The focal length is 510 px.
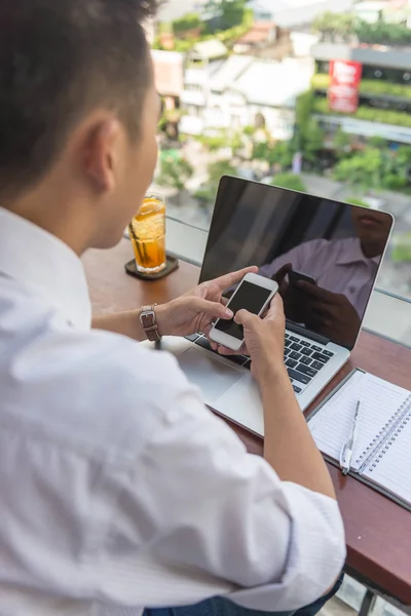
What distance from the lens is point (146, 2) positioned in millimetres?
433

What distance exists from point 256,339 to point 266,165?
160 cm

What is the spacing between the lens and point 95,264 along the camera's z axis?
1.05 meters

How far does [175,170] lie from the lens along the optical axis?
6.10 feet

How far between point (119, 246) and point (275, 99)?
1505 mm

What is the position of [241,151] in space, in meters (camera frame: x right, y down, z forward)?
(0.16, -0.69, 2.22)

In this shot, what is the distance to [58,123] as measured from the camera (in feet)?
1.20

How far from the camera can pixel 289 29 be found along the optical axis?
178cm

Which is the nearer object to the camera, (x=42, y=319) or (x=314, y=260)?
(x=42, y=319)

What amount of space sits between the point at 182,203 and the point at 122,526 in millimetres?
1352

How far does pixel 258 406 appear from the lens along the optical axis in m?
0.68

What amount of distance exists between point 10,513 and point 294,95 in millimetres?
2207

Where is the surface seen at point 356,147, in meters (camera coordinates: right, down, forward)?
(0.67, -0.72, 2.27)

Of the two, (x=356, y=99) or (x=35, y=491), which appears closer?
(x=35, y=491)

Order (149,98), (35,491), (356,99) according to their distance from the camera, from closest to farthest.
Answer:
(35,491) < (149,98) < (356,99)

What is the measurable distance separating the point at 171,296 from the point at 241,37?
131cm

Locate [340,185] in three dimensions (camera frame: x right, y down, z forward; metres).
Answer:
(0.56, -0.51, 2.09)

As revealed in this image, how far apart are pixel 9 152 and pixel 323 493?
42cm

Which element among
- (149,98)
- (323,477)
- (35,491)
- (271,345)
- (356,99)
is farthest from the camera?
(356,99)

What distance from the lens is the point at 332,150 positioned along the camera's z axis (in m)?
2.37

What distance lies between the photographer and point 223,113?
2248 mm

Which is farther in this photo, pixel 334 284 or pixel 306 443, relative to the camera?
pixel 334 284

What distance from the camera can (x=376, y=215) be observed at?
718 mm
